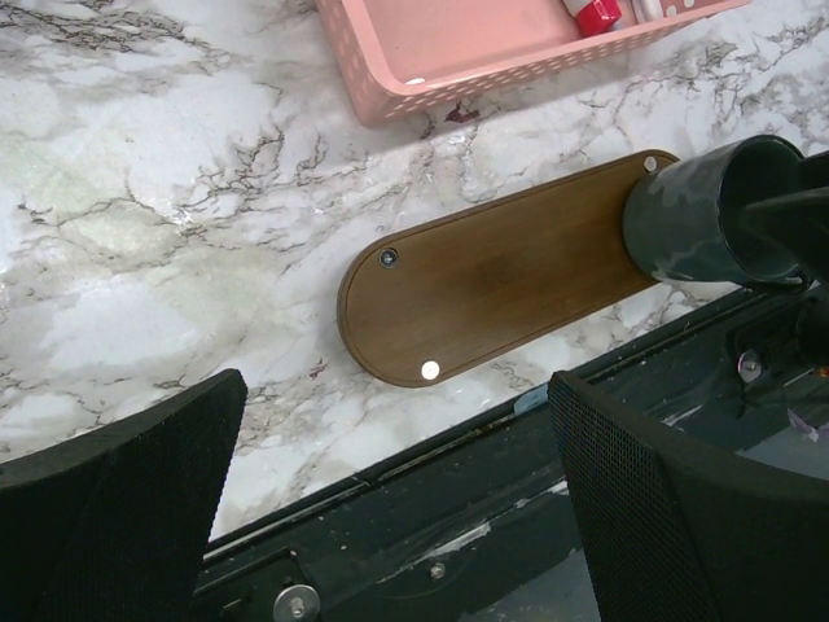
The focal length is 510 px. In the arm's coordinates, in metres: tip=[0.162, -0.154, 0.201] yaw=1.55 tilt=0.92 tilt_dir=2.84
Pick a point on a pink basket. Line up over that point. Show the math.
Pink basket: pixel (409, 55)
Where the gripper would land: (304, 344)
Error right in the image ≈ 0.068 m
Error up in the image ≈ 0.195 m
Image right, in the arm's axes = (cos(yaw), sin(yaw)) = (cos(1.55), sin(1.55)) = (0.021, 1.000)
Image up, in the arm's axes = (-sin(yaw), cos(yaw)) = (-1.000, 0.021)
Move = error right × image right + error up × image up = 0.068 × (0.021, 1.000) + 0.195 × (-1.000, 0.021) = (-0.194, 0.072) m
Goal = tip + move = (0.162, -0.154) + (-0.194, 0.072) = (-0.032, -0.082) m
Distance to move = √((-0.194)² + 0.072²) = 0.207 m
Lined up before moving (within 0.02 m)? 0.207 ≥ 0.02, so no
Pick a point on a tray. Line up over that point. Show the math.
Tray: pixel (456, 290)
Where the gripper would land: (304, 344)
Error right in the image ≈ 0.094 m
Error up in the image ≈ 0.035 m
Image right, in the arm's axes = (cos(yaw), sin(yaw)) = (cos(1.55), sin(1.55)) = (0.021, 1.000)
Image up, in the arm's axes = (-sin(yaw), cos(yaw)) = (-1.000, 0.021)
Move = error right × image right + error up × image up = 0.094 × (0.021, 1.000) + 0.035 × (-1.000, 0.021) = (-0.033, 0.095) m
Goal = tip + move = (0.162, -0.154) + (-0.033, 0.095) = (0.129, -0.059) m
Distance to move = √((-0.033)² + 0.095²) = 0.101 m
Lined up before moving (within 0.02 m)? 0.101 ≥ 0.02, so no
